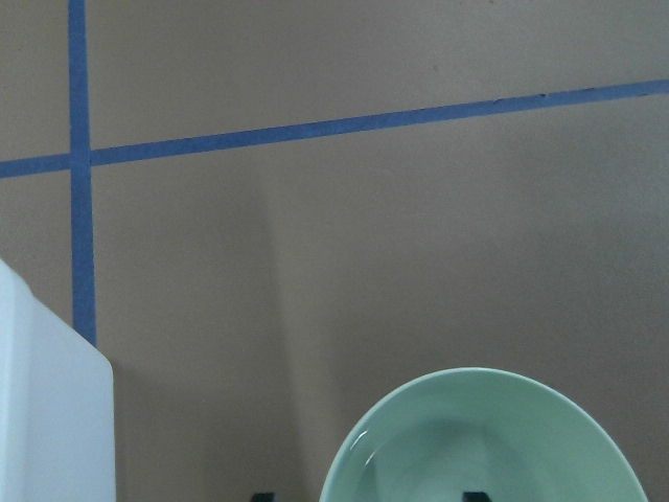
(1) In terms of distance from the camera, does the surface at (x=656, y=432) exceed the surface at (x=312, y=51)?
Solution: no
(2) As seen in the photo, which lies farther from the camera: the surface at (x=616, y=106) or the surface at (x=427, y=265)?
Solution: the surface at (x=616, y=106)
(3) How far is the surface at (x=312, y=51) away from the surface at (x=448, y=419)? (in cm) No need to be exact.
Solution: ~21 cm
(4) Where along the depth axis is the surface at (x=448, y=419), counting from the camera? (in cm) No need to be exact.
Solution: ~21 cm
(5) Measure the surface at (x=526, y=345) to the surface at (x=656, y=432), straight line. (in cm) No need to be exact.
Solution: ~7 cm
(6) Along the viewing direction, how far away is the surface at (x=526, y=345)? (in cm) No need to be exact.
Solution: ~23 cm
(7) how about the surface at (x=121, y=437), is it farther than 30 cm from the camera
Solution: no
